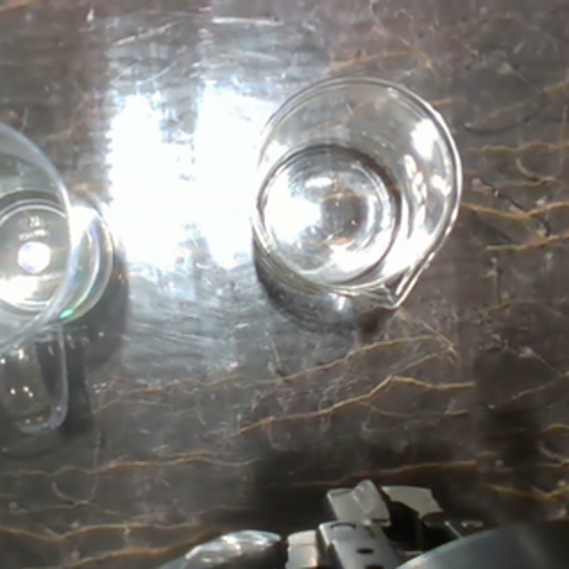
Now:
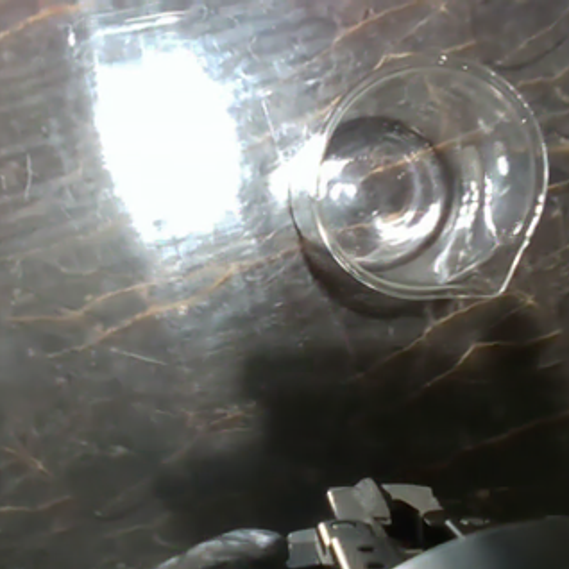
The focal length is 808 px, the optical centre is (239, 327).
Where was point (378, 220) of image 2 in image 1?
[331, 242]
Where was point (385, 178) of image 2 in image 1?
[343, 204]
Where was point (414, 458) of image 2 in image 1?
[312, 470]
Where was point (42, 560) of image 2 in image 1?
out of view
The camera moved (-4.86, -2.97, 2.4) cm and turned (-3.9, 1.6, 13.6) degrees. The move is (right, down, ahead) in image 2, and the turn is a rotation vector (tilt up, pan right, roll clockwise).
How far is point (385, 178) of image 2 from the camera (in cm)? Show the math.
Match in image 1: (343, 204)
Lens distortion: small
Corrected for the turn = (343, 204) rotated by (3.9, -1.6, -13.6) degrees = (283, 129)
Shift in x = 283 − 385 = -102 px
Pixels from centre = 283 − 239 = 44 px
Depth = (focal length × move right − pixels from centre × move ahead) ÷ shift = (808 × (-4.86) − 44 × 2.4) ÷ (-102) = (-3926.88 − 105.6) ÷ (-102) = -4032.48 ÷ (-102) = 39.5 cm
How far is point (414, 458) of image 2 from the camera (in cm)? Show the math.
Match in image 1: (312, 470)
Lens distortion: small
Corrected for the turn = (312, 470) rotated by (3.9, -1.6, -13.6) degrees = (314, 396)
Shift in x = 314 − 414 = -100 px
Pixels from centre = 314 − 239 = 75 px
Depth = (focal length × move right − pixels from centre × move ahead) ÷ shift = (808 × (-4.86) − 75 × 2.4) ÷ (-100) = (-3926.88 − 180) ÷ (-100) = -4106.88 ÷ (-100) = 41.1 cm
